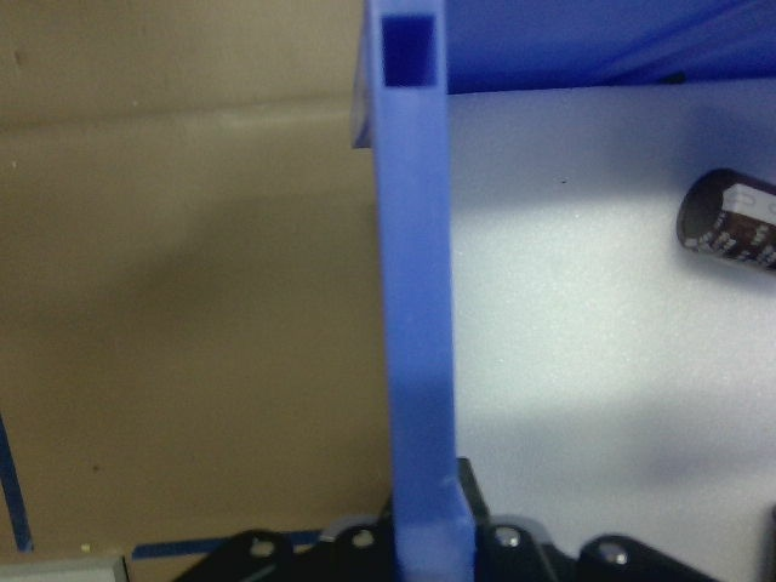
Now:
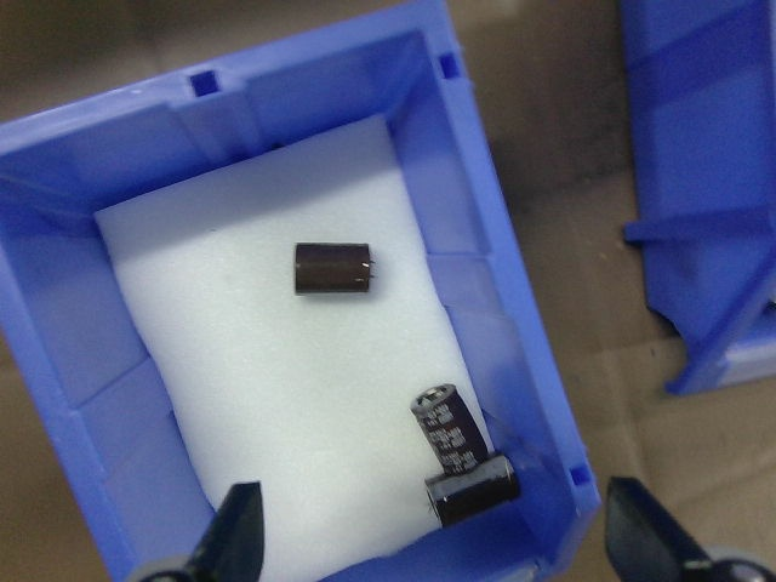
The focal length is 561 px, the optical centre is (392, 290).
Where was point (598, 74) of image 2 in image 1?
out of view
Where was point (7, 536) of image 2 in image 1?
[108, 310]
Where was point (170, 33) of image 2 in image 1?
out of view
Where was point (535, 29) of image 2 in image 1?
out of view
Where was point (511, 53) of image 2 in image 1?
out of view
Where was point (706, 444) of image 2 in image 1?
out of view
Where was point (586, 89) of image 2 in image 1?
out of view
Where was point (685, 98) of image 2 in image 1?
out of view
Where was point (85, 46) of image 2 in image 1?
out of view
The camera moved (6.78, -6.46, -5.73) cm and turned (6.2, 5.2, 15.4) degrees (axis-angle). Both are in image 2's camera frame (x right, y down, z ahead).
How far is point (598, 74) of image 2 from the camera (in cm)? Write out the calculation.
Same point in image 1: out of view, so can't triangulate
Estimated depth ≈ 38.6 cm
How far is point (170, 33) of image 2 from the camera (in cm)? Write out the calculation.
Same point in image 1: out of view, so can't triangulate
Estimated depth ≈ 34.2 cm
